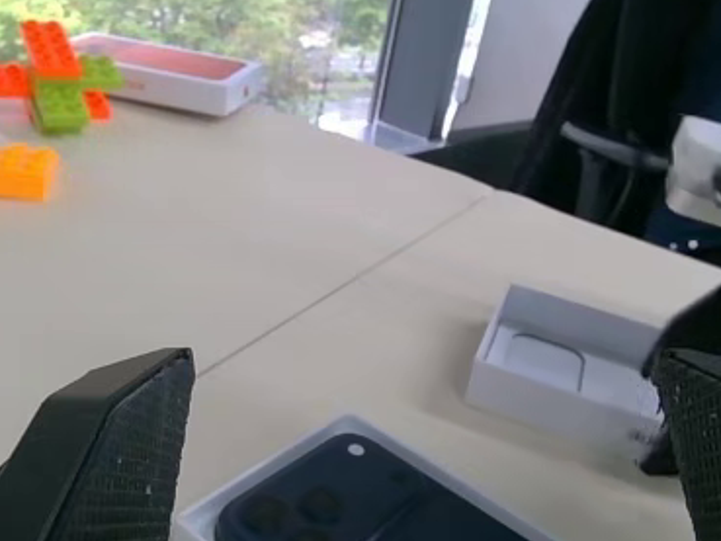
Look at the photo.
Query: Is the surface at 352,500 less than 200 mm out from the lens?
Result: no
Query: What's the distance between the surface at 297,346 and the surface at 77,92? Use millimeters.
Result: Best guess: 316 mm.
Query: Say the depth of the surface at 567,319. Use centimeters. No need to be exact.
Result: That's 41 cm.
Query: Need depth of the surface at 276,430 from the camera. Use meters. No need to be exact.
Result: That's 0.32 m.
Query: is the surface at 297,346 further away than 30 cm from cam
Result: yes
